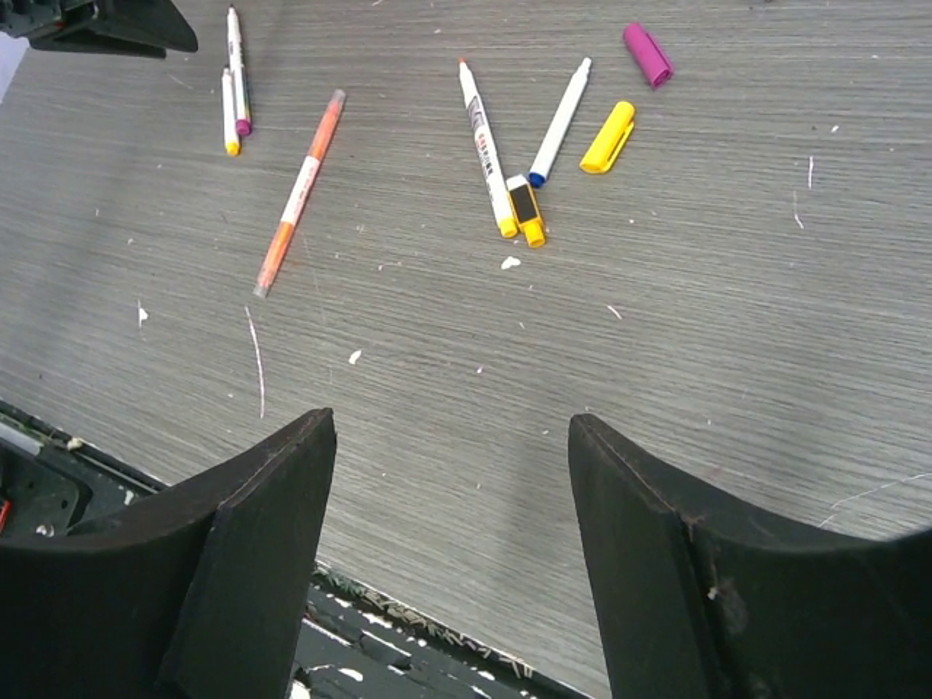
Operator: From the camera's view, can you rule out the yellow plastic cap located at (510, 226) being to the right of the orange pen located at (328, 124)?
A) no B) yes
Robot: A)
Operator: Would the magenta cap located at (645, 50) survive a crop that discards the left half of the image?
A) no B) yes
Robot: B)
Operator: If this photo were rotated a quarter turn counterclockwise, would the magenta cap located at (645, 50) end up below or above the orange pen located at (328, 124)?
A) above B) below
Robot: A)
